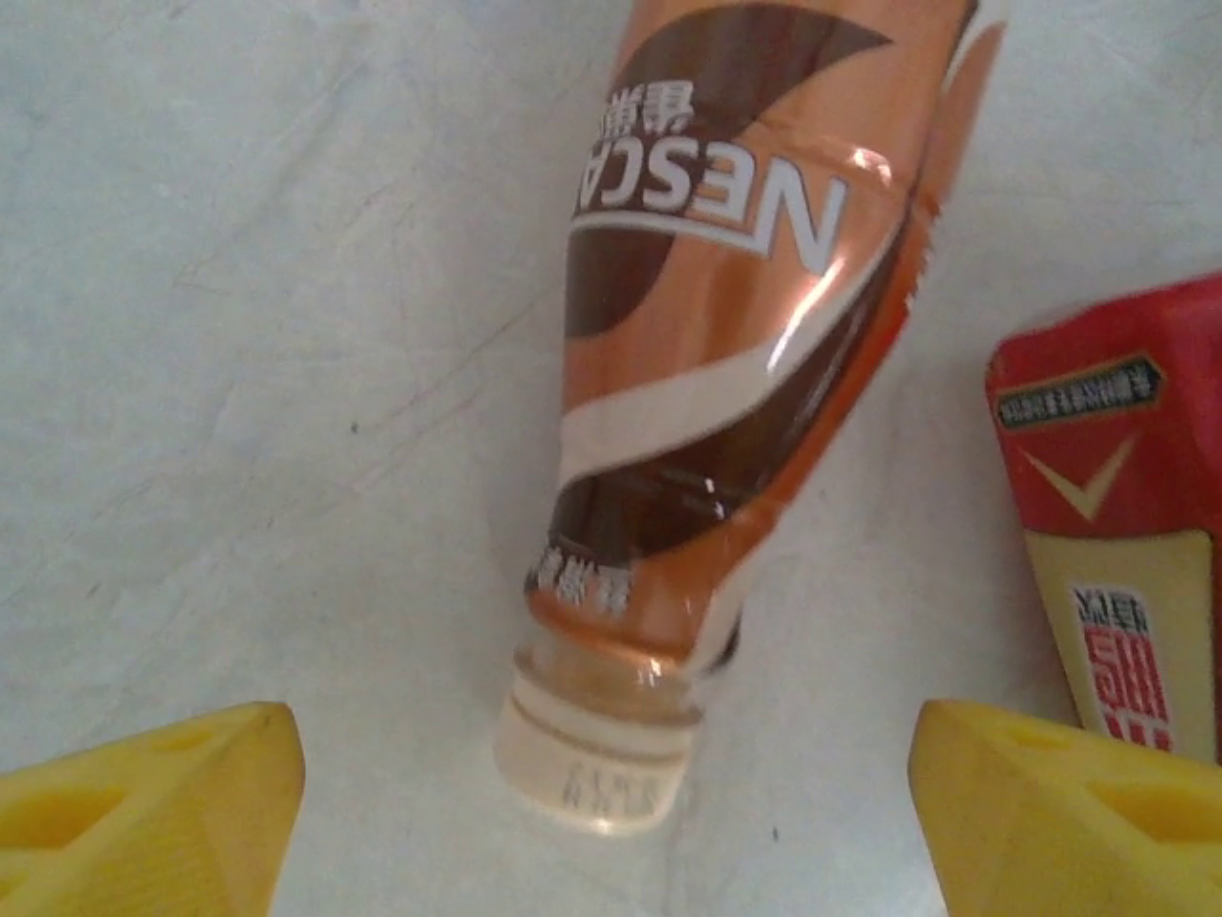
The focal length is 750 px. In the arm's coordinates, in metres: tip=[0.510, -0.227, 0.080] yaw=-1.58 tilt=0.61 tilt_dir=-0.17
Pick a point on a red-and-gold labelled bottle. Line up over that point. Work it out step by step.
Red-and-gold labelled bottle: at (1127, 535)
Spot straight below the gripper: (590, 714)
Offset right in the image ≈ 0.085 m
Offset up in the image ≈ 0.027 m
Image right, in the arm's axes = (cos(yaw), sin(yaw)) = (cos(-1.58), sin(-1.58)) = (-0.009, -1.000)
Image up, in the arm's axes = (-sin(yaw), cos(yaw)) = (1.000, -0.009)
Move = offset right × image right + offset up × image up = 0.085 × (-0.009, -1.000) + 0.027 × (1.000, -0.009) = (0.026, -0.085) m
Target = tip + move = (0.510, -0.227) + (0.026, -0.085) = (0.536, -0.312) m
Length of the move = √(0.026² + (-0.085)²) = 0.089 m
Lined up to begin with (within 0.02 m)? 0.089 ≥ 0.02, so no
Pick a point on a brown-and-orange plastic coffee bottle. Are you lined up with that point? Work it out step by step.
Brown-and-orange plastic coffee bottle: at (736, 344)
Spot straight below the gripper: (590, 714)
Offset right in the image ≈ 0.019 m
Offset up in the image ≈ 0.052 m
Image right, in the arm's axes = (cos(yaw), sin(yaw)) = (cos(-1.58), sin(-1.58)) = (-0.009, -1.000)
Image up, in the arm's axes = (-sin(yaw), cos(yaw)) = (1.000, -0.009)
Move = offset right × image right + offset up × image up = 0.019 × (-0.009, -1.000) + 0.052 × (1.000, -0.009) = (0.052, -0.019) m
Target = tip + move = (0.510, -0.227) + (0.052, -0.019) = (0.562, -0.246) m
Length of the move = √(0.052² + (-0.019)²) = 0.055 m
Lined up (within 0.02 m)? 0.055 ≥ 0.02, so no
